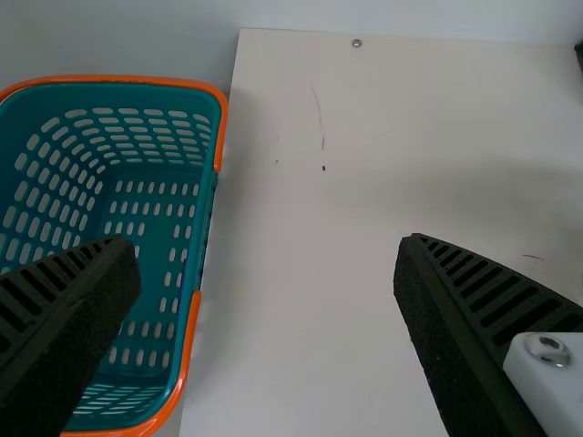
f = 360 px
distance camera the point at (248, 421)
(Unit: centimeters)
Around 34cm
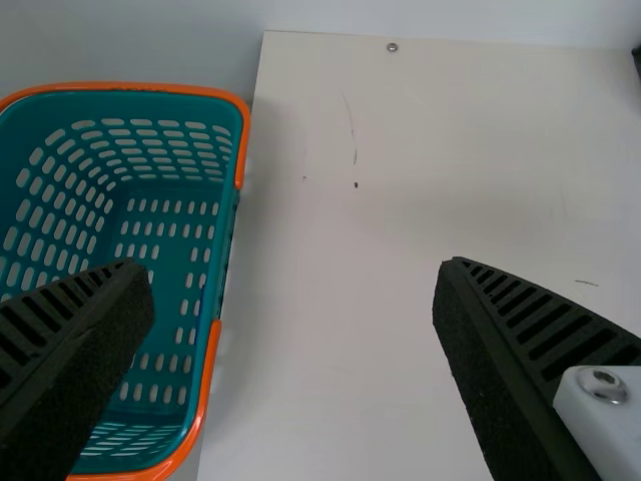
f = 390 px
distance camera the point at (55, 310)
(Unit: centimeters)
Around 9cm
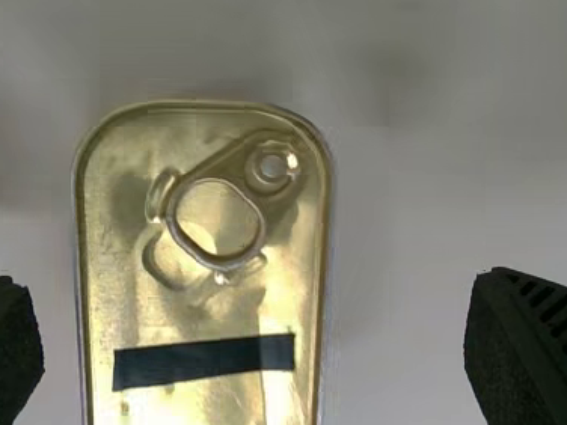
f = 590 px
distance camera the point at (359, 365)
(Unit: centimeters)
Around 22cm
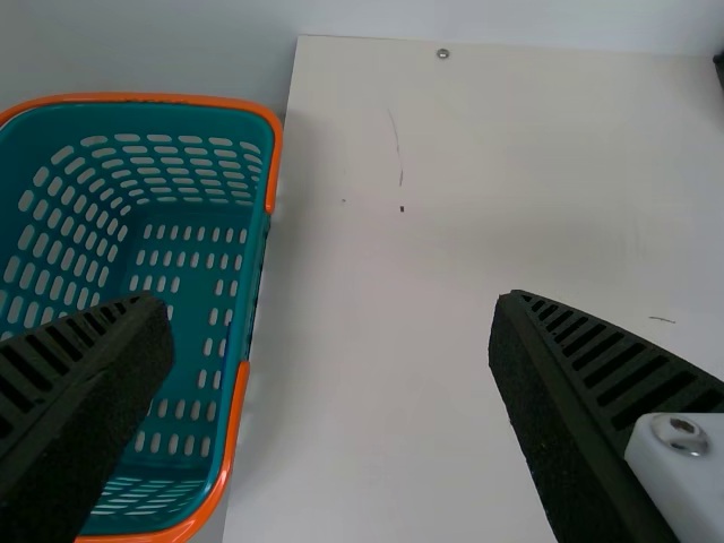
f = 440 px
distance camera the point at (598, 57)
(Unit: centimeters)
Around 52cm
